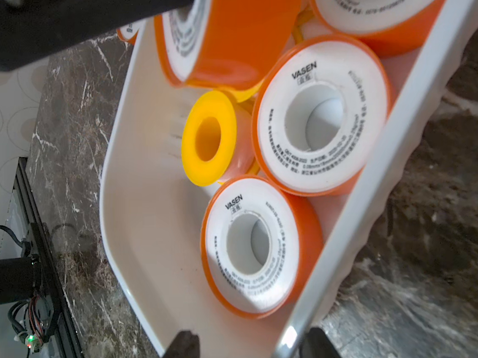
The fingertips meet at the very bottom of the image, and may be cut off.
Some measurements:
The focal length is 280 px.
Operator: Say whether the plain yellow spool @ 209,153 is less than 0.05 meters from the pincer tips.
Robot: no
